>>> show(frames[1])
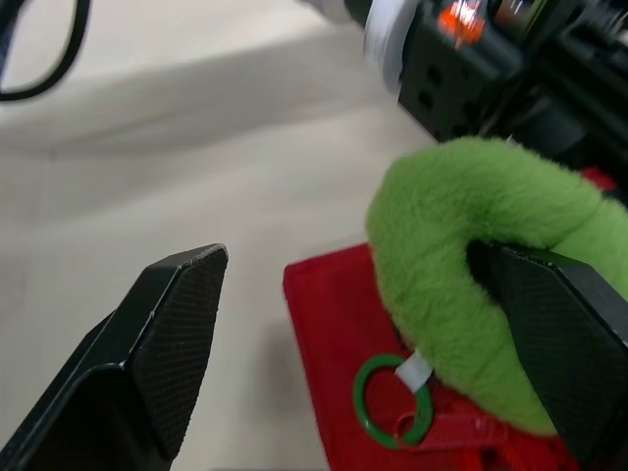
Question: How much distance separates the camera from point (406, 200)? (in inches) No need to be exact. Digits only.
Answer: 4

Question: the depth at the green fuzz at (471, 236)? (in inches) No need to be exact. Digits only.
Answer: 4

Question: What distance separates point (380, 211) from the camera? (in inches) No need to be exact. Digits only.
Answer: 4

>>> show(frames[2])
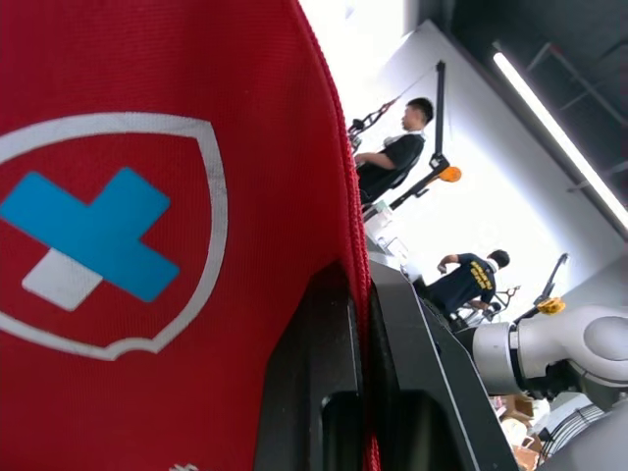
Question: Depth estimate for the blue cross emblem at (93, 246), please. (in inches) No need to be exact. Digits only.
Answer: 5

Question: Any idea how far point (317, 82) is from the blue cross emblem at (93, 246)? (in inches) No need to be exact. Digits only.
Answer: 3

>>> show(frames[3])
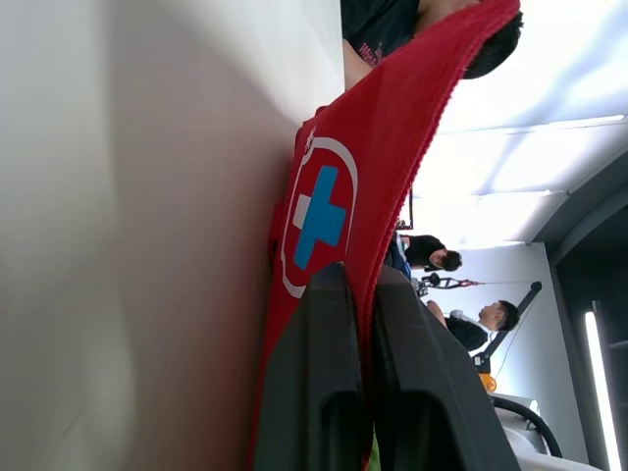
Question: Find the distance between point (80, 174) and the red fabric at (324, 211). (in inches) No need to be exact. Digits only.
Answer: 3

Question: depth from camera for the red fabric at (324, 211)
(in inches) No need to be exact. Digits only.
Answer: 5

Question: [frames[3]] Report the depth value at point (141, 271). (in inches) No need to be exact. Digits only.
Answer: 4

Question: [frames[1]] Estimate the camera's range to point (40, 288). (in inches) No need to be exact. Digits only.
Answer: 6

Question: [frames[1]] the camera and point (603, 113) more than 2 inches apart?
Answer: Yep

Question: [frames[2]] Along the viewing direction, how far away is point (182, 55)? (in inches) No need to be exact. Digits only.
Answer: 4

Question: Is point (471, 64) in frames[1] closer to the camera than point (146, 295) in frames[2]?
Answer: Yep

